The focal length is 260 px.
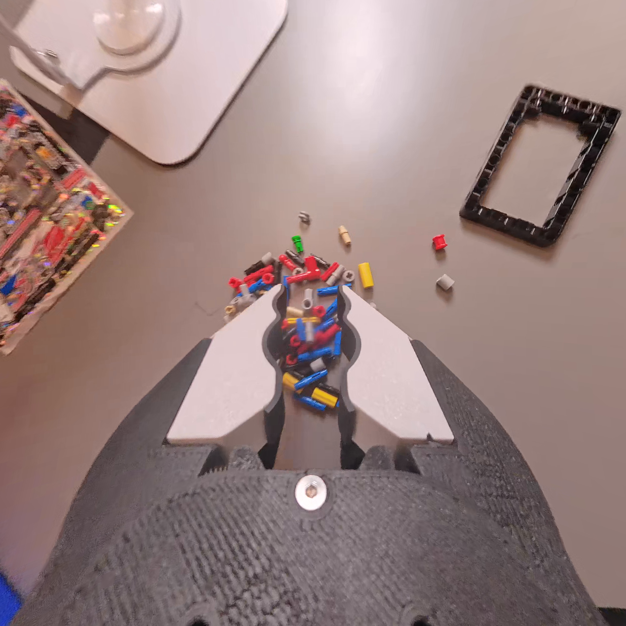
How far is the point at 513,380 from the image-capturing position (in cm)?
16.1

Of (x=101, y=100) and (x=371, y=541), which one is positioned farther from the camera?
(x=101, y=100)

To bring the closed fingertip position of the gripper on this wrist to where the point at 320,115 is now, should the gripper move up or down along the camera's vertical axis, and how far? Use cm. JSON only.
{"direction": "up", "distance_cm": 13.1}

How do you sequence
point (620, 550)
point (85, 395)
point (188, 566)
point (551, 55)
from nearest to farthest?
point (188, 566)
point (620, 550)
point (551, 55)
point (85, 395)

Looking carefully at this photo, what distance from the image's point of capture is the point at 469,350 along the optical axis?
0.546ft

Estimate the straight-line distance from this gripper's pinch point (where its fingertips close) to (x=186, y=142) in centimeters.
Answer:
16.4

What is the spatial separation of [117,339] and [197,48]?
0.241 m

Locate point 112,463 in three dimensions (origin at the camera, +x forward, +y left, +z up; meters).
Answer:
(0.058, 0.044, -0.033)

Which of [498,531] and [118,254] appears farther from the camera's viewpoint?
[118,254]

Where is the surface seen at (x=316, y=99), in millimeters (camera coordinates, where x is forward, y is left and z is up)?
(194, -2, 158)

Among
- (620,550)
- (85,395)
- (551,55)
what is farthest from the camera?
(85,395)

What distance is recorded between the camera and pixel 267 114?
0.656 ft

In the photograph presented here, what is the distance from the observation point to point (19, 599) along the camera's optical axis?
8.04 inches

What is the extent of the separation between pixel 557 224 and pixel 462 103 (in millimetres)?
101

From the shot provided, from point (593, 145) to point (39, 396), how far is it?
1.411 feet

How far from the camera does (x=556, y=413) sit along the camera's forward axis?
0.511 feet

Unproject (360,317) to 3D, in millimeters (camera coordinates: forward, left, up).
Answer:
(106, -19, -2)

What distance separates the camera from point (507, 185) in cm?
16.9

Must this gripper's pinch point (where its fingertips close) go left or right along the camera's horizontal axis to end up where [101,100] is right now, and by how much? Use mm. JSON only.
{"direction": "left", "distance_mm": 178}

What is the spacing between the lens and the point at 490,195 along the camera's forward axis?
171mm

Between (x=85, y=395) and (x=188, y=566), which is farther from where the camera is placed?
(x=85, y=395)

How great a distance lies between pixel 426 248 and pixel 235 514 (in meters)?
0.175

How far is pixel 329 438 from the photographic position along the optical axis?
17.7 centimetres

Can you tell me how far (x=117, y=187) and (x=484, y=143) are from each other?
278mm

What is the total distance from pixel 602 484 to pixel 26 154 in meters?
0.491

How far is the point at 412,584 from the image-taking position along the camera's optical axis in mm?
40

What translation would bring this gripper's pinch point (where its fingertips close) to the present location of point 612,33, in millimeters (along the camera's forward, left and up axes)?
(12, -188, 161)
